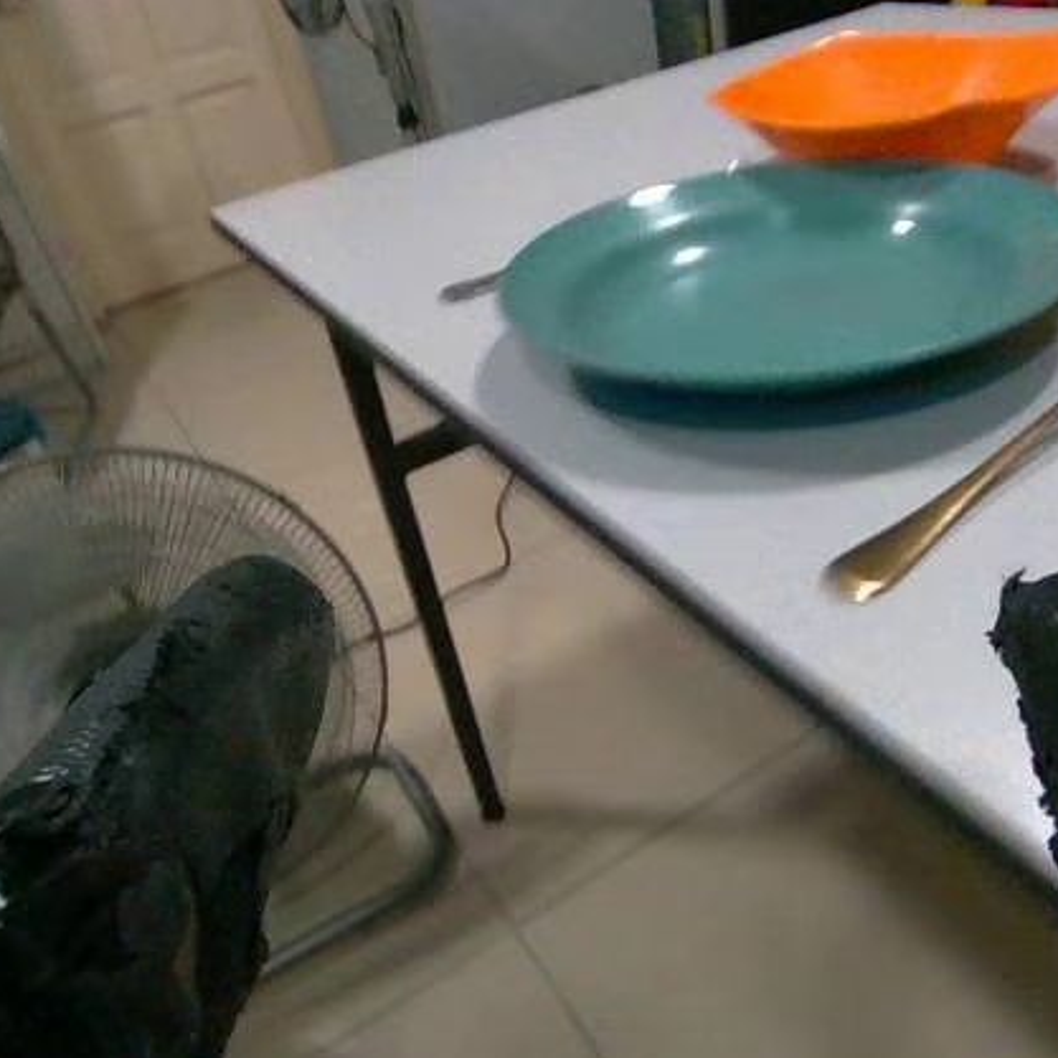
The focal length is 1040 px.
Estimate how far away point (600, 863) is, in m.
1.044
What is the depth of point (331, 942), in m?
1.017
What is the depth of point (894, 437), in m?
0.346
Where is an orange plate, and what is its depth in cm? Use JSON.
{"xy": [858, 95], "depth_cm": 58.7}
